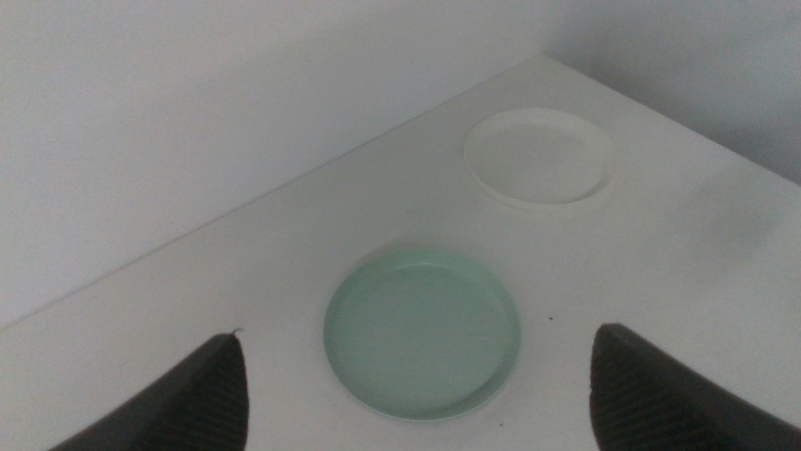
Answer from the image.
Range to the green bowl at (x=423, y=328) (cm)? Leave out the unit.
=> 55.4
